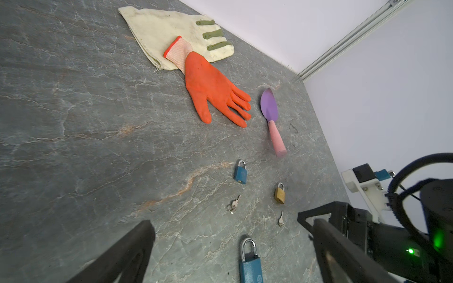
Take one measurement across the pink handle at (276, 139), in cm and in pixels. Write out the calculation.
Real size ≈ 10.1 cm
Edge pixels: (269, 121), (283, 157)
Apparent size = √((283 − 269)² + (157 − 121)²) = 39 px
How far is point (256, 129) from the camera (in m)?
0.396
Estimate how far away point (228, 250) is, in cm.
24.2
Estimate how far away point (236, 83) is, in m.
0.421
